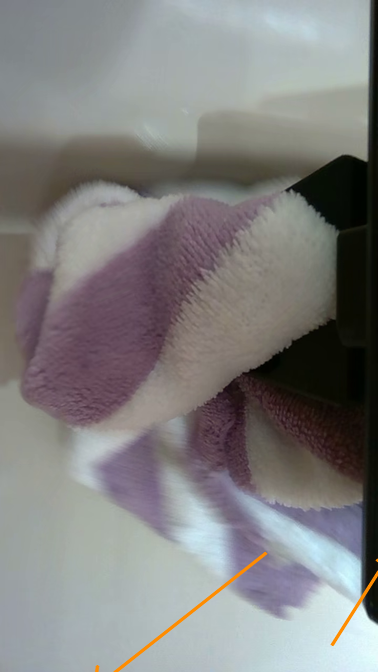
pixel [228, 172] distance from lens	8.2 inches
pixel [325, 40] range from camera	9.3 inches
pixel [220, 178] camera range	8.1 inches
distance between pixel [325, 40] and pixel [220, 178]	5.4 inches
